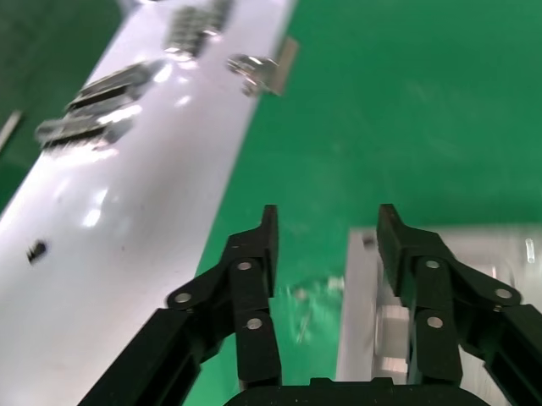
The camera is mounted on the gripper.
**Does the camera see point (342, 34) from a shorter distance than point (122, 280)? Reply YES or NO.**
YES

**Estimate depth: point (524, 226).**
0.202 m

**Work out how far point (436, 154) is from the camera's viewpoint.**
0.249 m

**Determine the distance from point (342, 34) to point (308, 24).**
0.044 m

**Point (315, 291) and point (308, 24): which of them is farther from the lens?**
point (308, 24)

